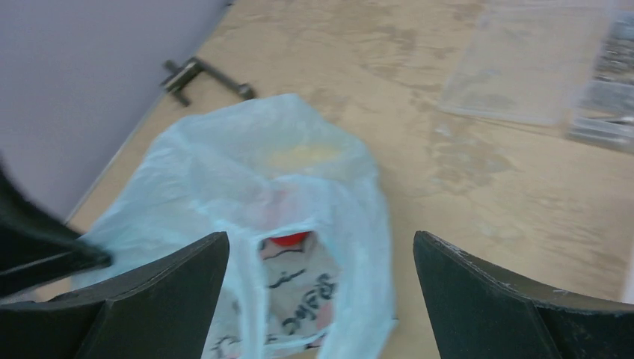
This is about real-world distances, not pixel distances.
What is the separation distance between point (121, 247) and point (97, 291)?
0.792 ft

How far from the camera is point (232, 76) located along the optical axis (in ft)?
1.946

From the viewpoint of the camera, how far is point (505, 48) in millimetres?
424

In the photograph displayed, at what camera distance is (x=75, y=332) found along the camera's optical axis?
0.056 meters

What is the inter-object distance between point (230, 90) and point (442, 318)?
21.71 inches

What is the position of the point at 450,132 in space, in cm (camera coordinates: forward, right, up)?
(39.8, 15.6, 6.4)

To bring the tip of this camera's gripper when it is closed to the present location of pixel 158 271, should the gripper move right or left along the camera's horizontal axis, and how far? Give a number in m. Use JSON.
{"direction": "left", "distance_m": 0.045}

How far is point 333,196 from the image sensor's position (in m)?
0.257

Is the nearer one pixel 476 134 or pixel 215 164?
pixel 215 164

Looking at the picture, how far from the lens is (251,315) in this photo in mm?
212

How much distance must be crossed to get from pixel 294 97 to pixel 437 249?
262 millimetres

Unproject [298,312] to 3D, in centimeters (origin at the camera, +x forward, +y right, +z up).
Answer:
(34.0, -2.6, -13.5)

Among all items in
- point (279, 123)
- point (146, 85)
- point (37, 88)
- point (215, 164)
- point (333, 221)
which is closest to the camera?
point (333, 221)

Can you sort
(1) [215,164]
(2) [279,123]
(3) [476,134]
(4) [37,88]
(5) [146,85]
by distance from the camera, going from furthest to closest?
(5) [146,85] → (4) [37,88] → (3) [476,134] → (2) [279,123] → (1) [215,164]

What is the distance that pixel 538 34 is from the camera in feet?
1.365

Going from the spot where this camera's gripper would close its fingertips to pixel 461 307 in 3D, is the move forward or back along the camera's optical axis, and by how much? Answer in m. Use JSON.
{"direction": "back", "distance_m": 0.053}

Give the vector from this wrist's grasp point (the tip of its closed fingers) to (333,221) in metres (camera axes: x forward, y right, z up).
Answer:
(0.097, 0.010, -0.002)

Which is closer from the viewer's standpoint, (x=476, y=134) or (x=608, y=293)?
(x=608, y=293)

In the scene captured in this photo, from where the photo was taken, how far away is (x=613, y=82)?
352 mm

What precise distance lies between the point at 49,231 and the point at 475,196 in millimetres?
394

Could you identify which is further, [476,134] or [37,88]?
[37,88]

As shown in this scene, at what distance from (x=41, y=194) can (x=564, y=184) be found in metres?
0.797

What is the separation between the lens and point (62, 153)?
58.7 cm

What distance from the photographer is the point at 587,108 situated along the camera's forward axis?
35.0 cm

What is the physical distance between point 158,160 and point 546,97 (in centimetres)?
42.1

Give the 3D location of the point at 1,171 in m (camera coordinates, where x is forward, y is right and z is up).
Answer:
(0.234, -0.234, 0.009)

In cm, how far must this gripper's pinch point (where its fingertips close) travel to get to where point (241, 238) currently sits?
9.3
